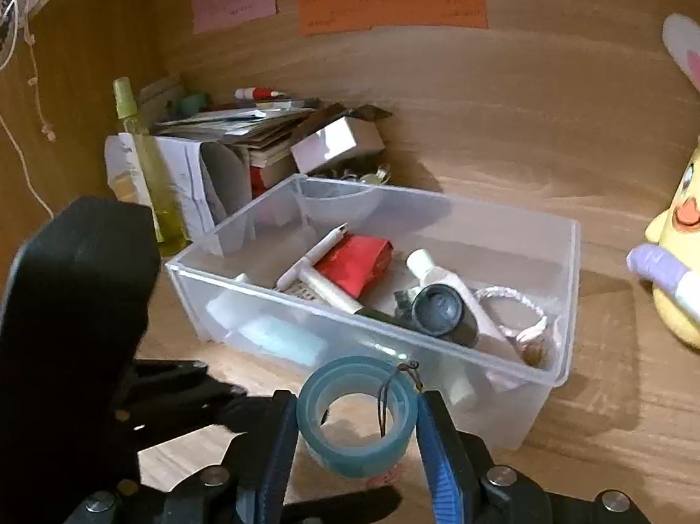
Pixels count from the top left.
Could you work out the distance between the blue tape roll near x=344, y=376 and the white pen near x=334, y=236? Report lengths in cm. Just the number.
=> 21.7
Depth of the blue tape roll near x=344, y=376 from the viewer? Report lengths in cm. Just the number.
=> 13.0
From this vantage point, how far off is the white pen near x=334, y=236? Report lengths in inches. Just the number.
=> 13.0
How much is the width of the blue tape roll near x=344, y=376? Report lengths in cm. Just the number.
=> 3.8
